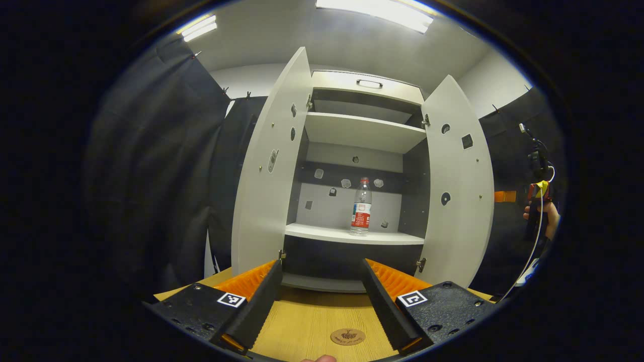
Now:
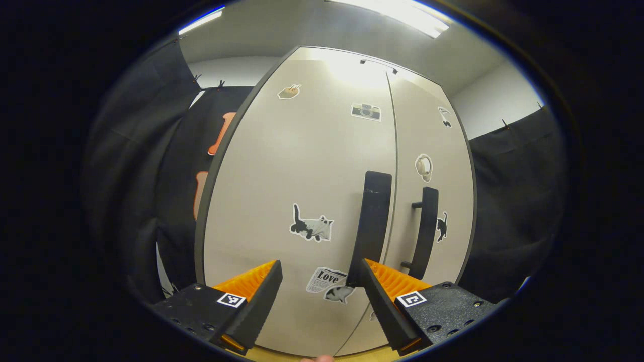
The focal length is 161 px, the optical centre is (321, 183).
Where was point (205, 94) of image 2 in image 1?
[236, 104]
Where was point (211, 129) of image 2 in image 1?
[250, 133]
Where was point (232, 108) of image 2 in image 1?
hidden
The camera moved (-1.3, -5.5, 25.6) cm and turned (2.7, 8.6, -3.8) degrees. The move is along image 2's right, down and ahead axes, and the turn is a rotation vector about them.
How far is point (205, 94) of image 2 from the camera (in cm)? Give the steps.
Match in image 1: (236, 104)
Lens distortion: too large to triangulate
Estimated depth: about 70.6 cm
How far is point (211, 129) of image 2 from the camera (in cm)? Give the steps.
Match in image 1: (250, 133)
Lens distortion: too large to triangulate
Estimated depth: about 67.1 cm
